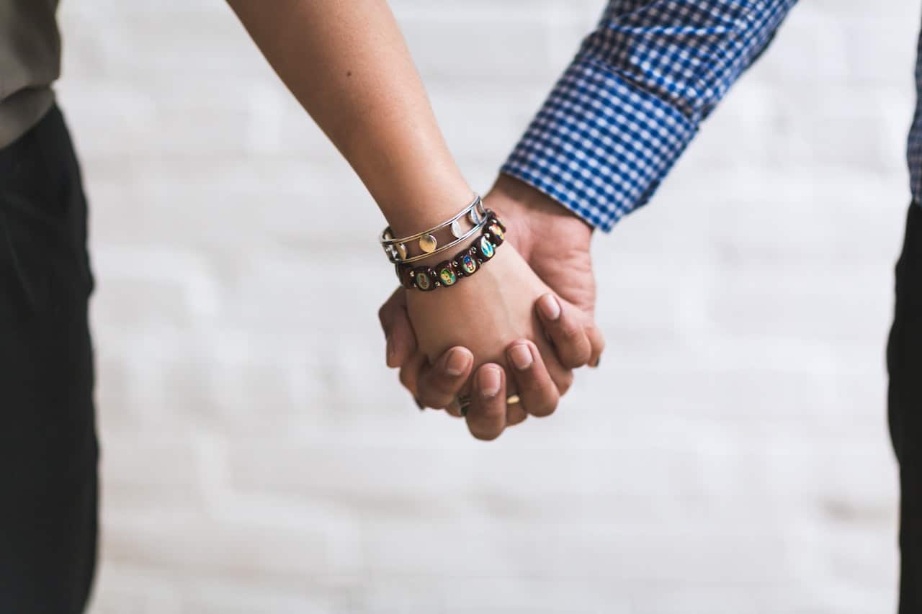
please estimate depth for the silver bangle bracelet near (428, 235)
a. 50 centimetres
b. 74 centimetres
b.
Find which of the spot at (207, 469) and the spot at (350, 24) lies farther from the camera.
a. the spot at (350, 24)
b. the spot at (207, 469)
b.
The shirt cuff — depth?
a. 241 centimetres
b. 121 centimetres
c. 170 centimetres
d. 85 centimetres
d.
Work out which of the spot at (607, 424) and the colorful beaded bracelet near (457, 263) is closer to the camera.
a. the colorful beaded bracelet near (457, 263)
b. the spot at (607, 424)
a.
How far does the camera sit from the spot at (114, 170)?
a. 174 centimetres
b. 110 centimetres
b.
